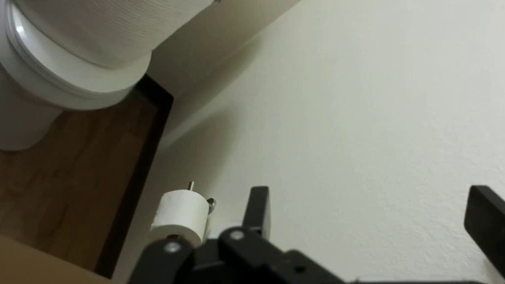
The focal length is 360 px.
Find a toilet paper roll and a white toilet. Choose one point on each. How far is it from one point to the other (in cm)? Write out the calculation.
Toilet paper roll: pixel (180, 219), depth ≈ 81.9 cm
White toilet: pixel (40, 81), depth ≈ 82.7 cm
Offset across the image ≈ 44.6 cm
Depth offset = 82.7 - 81.9 = 0.8 cm
Total distance = √(offset across the image² + depth offset²) = √(44.6² + 0.8²) = 44.6 cm
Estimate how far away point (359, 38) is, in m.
1.01
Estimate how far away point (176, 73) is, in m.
1.64
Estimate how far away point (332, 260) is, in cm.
63.6
